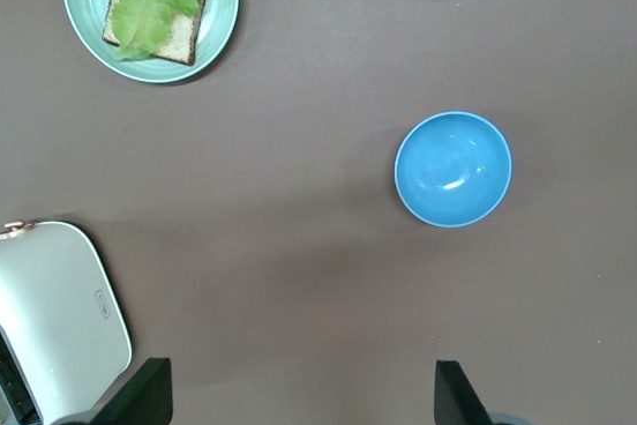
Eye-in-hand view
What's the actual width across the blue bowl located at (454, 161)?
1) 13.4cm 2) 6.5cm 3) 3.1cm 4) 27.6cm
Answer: 1)
